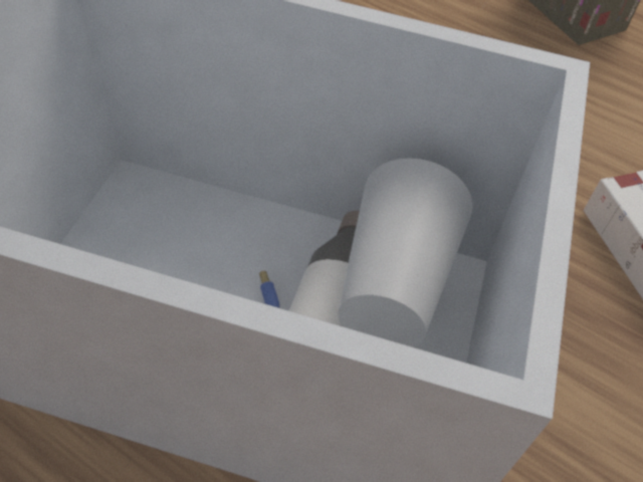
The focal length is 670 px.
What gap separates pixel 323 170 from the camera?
443 mm

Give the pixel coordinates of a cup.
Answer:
[403,249]

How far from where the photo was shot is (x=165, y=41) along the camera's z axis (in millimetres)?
400

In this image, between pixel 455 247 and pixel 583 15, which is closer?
pixel 455 247

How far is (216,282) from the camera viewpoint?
1.450 feet

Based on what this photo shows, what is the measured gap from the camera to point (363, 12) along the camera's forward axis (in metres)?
0.349

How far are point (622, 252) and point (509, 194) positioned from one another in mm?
119

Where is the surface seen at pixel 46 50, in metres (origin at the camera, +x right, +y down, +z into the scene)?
(-0.154, -0.107, 0.384)

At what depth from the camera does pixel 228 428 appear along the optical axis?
317mm

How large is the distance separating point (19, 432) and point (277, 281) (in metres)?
0.172

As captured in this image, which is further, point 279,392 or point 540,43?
point 540,43

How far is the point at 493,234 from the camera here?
0.439m

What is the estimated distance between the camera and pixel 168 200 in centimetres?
48.2

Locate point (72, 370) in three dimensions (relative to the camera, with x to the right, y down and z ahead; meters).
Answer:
(-0.116, 0.060, 0.319)

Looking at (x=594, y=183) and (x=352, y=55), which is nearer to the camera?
(x=352, y=55)

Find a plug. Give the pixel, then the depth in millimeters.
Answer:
[268,290], 429 millimeters

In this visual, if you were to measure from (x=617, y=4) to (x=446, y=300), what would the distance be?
0.361 m

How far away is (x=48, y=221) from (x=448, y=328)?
265mm

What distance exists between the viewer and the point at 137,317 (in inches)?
9.98
